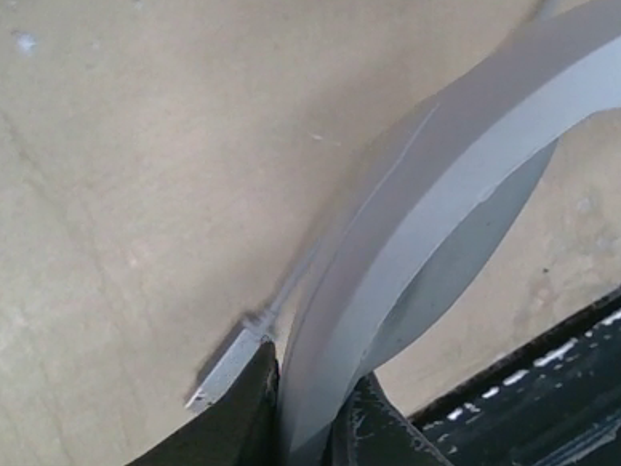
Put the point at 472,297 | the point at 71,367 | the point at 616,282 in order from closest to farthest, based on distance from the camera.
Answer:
the point at 71,367, the point at 472,297, the point at 616,282

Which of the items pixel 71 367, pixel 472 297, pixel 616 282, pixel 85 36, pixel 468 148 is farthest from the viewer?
pixel 616 282

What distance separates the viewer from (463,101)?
9.7 centimetres

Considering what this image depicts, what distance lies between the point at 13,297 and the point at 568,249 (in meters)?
0.246

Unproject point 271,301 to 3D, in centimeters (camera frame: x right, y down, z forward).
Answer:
(-1.6, 2.9, 29.6)

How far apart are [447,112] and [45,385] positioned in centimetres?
23.6

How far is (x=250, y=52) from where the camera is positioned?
260 mm

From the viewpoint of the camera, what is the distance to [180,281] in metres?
0.282

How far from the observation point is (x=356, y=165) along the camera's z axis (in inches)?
11.21

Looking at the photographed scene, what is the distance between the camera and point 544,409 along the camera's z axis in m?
0.350

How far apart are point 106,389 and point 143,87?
4.92 inches

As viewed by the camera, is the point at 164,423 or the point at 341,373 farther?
the point at 164,423

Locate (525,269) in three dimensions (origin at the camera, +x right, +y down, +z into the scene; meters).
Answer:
(0.104, 0.018, 0.325)

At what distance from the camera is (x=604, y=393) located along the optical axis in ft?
1.175

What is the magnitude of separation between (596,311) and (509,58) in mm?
288

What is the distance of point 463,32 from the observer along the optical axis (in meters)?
0.278

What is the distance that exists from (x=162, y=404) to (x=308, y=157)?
0.401ft

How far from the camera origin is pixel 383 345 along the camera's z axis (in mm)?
104

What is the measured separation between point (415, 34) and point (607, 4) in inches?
7.23

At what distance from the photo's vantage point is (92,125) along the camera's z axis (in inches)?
10.01

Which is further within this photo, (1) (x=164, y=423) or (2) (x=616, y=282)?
(2) (x=616, y=282)

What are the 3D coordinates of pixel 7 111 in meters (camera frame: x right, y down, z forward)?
(-0.104, -0.042, 0.246)

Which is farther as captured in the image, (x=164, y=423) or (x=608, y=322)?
(x=608, y=322)
